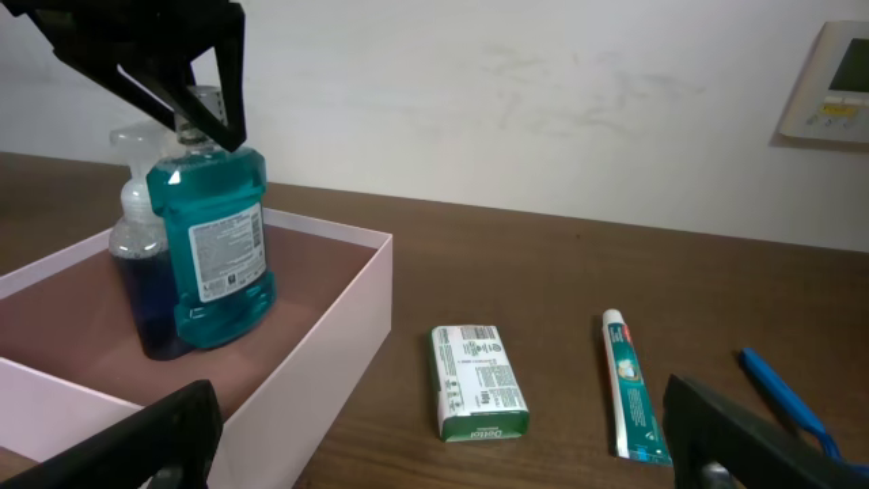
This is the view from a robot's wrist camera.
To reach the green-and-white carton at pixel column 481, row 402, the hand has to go right.
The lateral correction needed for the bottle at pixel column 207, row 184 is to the left.
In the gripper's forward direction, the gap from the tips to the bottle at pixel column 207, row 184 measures 0.184 m.
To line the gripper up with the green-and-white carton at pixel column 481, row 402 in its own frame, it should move 0.031 m right and 0.138 m down.
